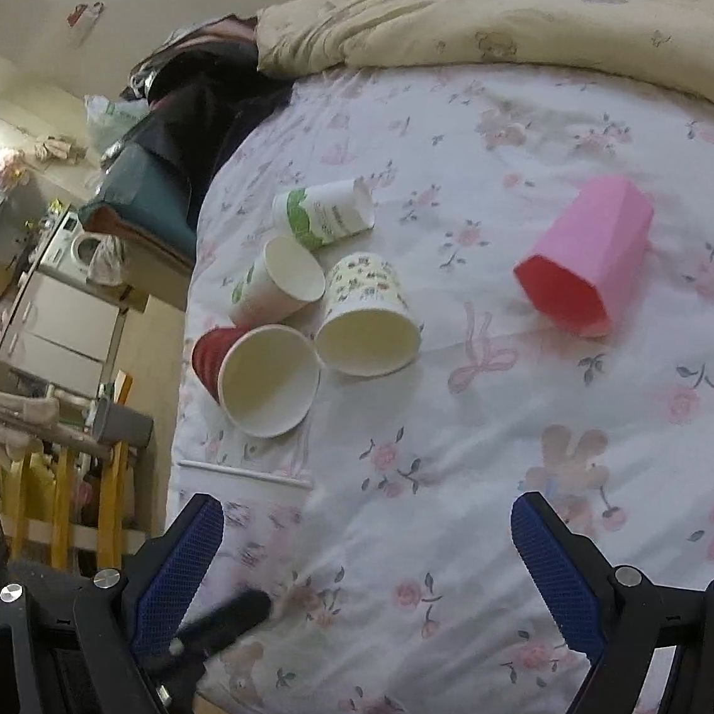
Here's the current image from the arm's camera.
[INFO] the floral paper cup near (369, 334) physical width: 63 millimeters.
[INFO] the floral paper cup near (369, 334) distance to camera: 254 millimeters.
